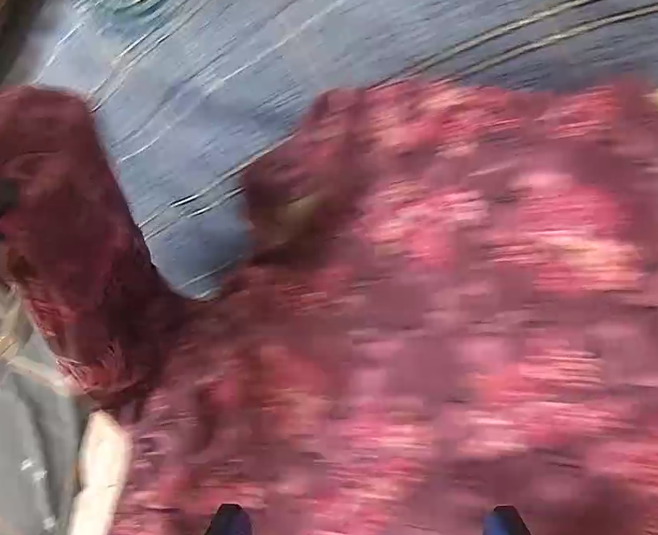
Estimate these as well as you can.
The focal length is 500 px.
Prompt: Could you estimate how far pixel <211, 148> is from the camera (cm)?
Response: 41.7 cm

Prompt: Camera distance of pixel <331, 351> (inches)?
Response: 10.3 in

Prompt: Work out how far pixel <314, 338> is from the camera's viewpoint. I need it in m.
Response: 0.279 m

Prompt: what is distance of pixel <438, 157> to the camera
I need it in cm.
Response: 28.6 cm

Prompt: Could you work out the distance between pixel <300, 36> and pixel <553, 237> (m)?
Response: 0.235 m

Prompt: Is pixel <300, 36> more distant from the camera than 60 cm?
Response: No

